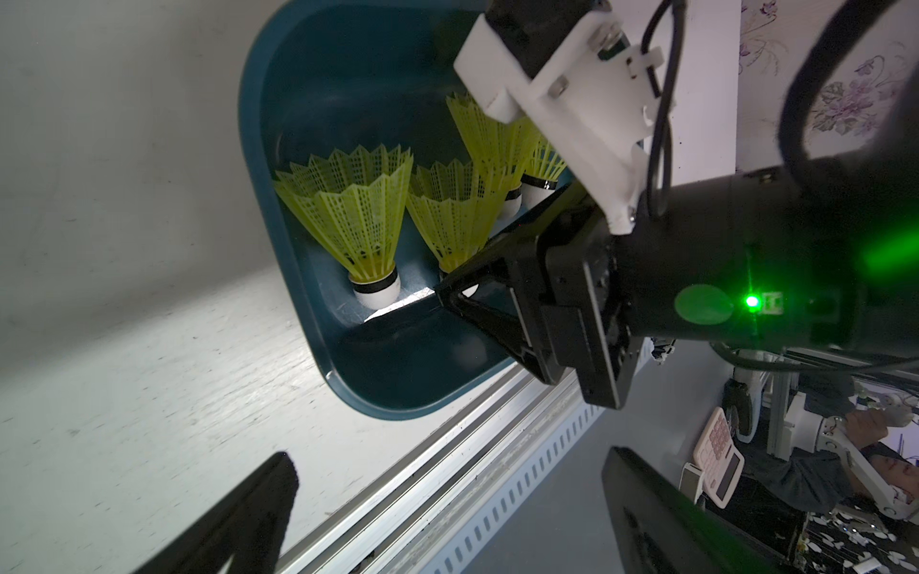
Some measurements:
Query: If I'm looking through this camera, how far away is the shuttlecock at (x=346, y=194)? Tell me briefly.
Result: Depth: 132 mm.
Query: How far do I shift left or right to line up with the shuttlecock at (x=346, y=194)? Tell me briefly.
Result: Approximately 44 mm left.
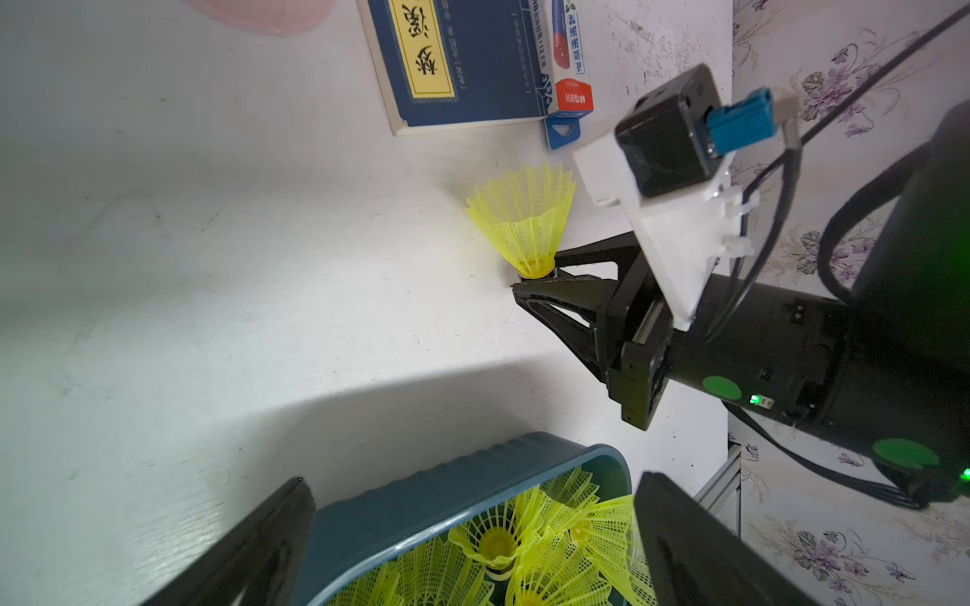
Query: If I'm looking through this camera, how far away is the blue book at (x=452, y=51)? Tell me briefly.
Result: Depth: 201 mm.
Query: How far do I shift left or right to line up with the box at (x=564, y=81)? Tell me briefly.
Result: Approximately 63 mm right.
